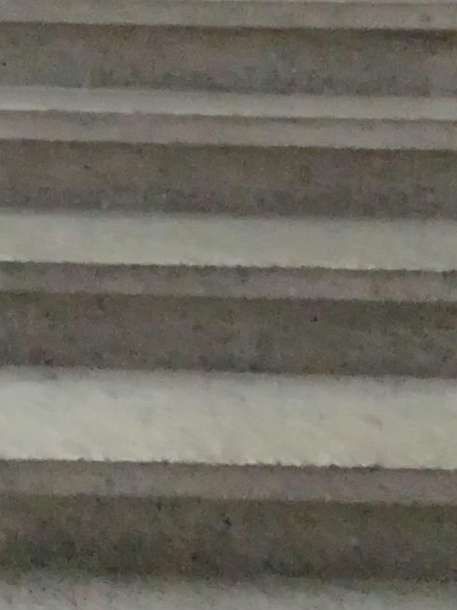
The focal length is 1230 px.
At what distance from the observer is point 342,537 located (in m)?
1.43

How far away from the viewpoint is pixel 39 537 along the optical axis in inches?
56.7

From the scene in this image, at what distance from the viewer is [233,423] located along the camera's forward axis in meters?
1.49

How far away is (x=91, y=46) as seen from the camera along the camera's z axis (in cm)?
223

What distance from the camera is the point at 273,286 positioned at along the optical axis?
5.44 feet

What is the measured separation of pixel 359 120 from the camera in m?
1.94

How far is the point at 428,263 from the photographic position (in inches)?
66.2

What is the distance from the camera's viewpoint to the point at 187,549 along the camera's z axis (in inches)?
56.5

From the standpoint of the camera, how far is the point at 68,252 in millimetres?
1685
